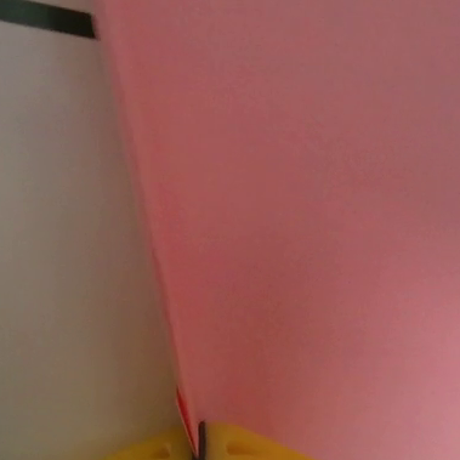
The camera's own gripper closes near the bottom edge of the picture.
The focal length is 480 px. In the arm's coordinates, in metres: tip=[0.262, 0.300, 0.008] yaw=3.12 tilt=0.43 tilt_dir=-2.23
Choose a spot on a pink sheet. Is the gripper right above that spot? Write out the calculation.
Pink sheet: pixel (351, 251)
Where the gripper would land: (197, 449)
Offset right in the picture: about 0.033 m
Offset up in the picture: about 0.038 m
Picture right, in the arm's axes = (cos(yaw), sin(yaw)) = (cos(3.12), sin(3.12)) = (-1.000, 0.022)
Picture up, in the arm's axes = (-sin(yaw), cos(yaw)) = (-0.022, -1.000)
Move = offset right * picture right + offset up * picture up = 0.033 * (-1.000, 0.022) + 0.038 * (-0.022, -1.000) = (-0.034, -0.037) m
Target = tip + move = (0.262, 0.300) + (-0.034, -0.037) = (0.228, 0.263) m
Distance to move = sqrt((-0.034)^2 + (-0.037)^2) = 0.050 m
Lined up (within 0.02 m)? 0.050 >= 0.02, so no
